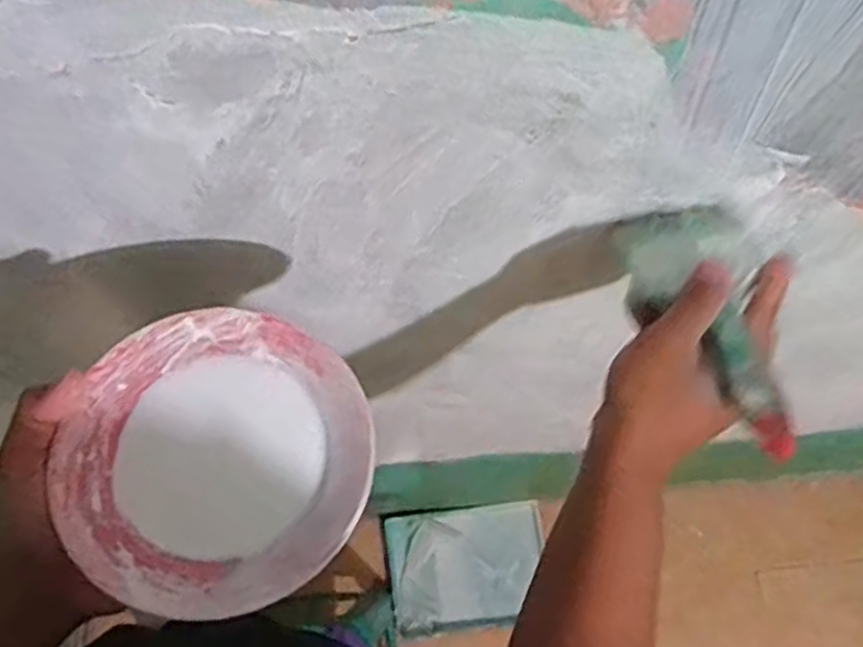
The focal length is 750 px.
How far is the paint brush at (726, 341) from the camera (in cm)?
41.5
